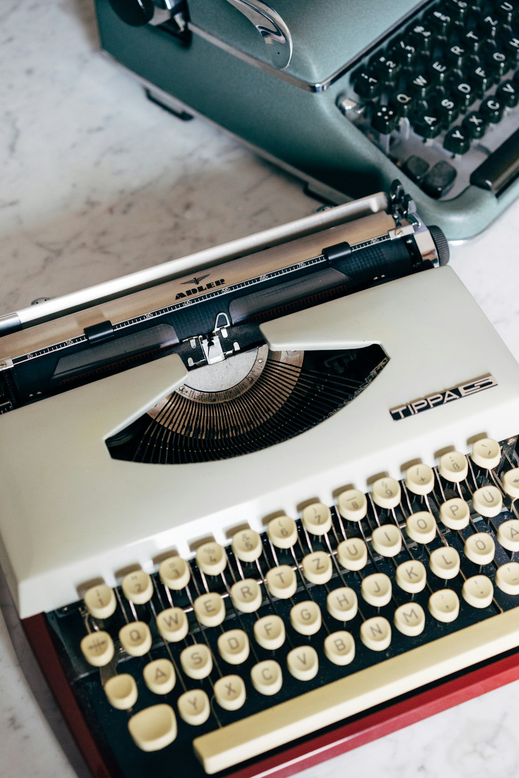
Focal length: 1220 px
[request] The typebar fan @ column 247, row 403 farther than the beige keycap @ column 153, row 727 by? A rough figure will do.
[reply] About 85 millimetres.
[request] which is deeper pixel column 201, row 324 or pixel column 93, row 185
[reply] pixel column 93, row 185
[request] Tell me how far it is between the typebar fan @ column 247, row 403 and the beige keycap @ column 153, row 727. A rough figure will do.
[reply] I'd say 170 millimetres.
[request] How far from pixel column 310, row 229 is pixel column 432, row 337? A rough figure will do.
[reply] roughly 97 millimetres
